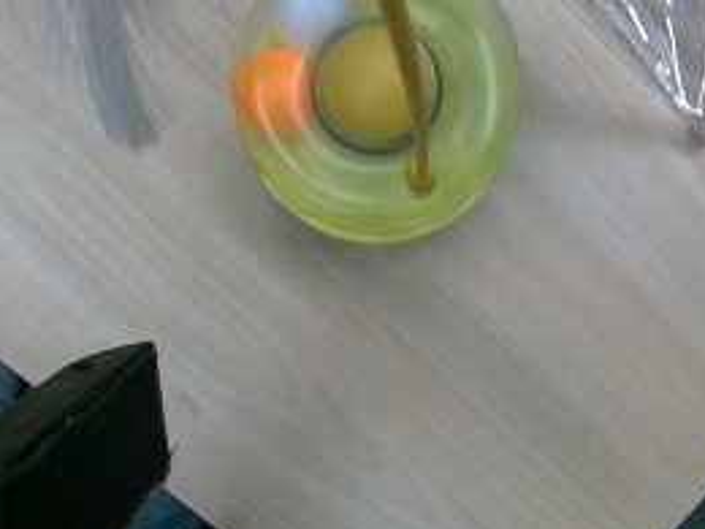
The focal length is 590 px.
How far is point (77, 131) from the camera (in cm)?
21.4
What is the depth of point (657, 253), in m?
0.243
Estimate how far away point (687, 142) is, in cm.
23.8
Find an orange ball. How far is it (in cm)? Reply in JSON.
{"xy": [272, 82], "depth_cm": 16.8}
